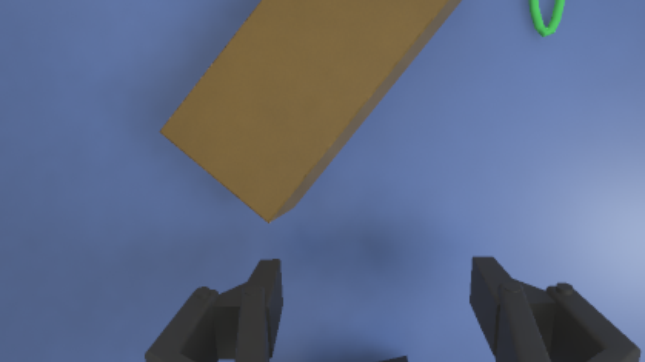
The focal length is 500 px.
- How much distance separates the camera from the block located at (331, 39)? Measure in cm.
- Roughly 16.5 centimeters.
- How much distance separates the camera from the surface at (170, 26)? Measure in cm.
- Roughly 22.5 centimeters.
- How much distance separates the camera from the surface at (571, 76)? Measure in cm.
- Roughly 20.8 centimeters.
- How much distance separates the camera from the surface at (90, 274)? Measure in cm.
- Roughly 23.5 centimeters.
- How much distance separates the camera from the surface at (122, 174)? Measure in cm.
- Roughly 23.1 centimeters.
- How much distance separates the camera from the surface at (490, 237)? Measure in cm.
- Roughly 21.5 centimeters.
